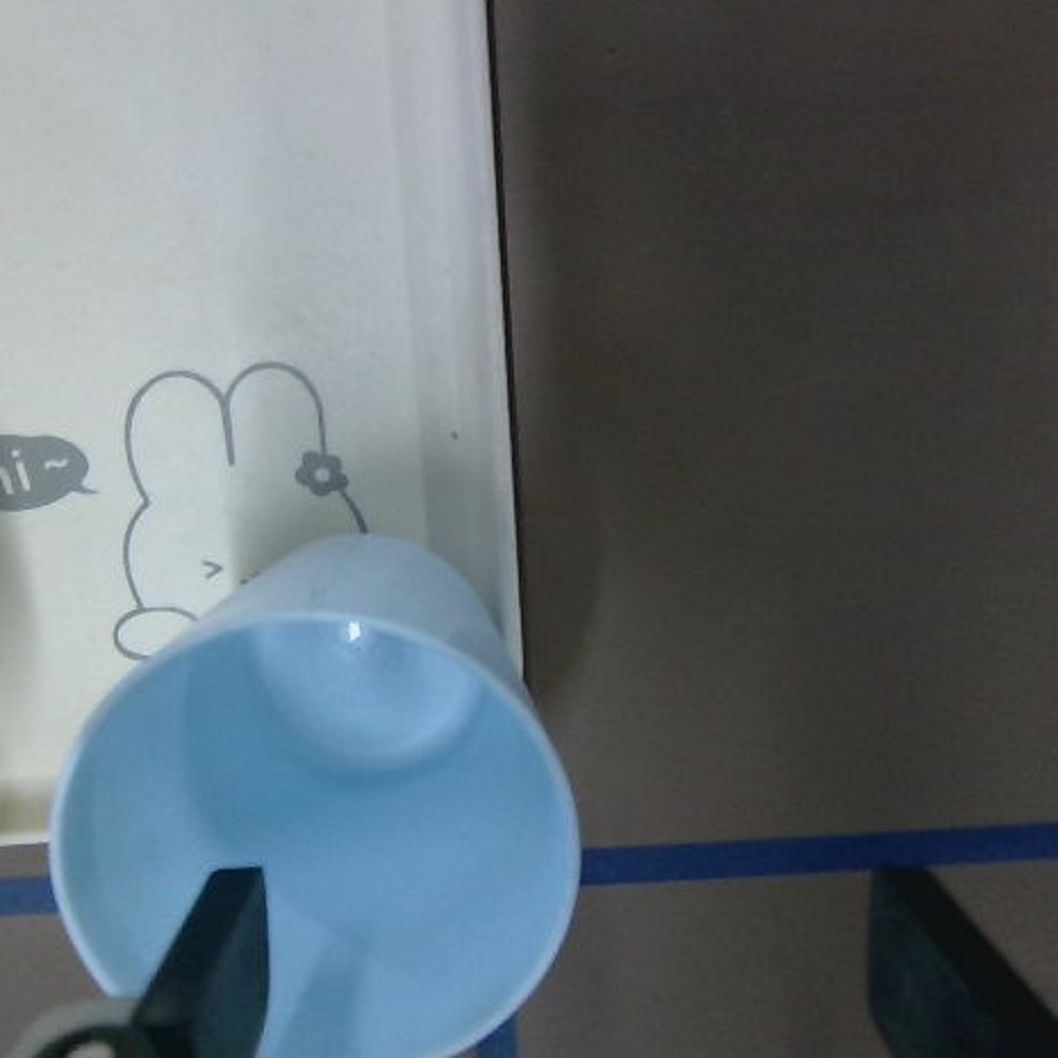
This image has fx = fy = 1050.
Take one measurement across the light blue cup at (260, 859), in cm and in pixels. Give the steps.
True size ≈ 7.6 cm
Edges: (78, 951), (538, 721)
Apparent size = √((538 − 78)² + (951 − 721)²) = 514 px
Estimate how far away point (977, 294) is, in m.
0.221
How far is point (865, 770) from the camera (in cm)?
24.7
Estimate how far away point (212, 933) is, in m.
0.126
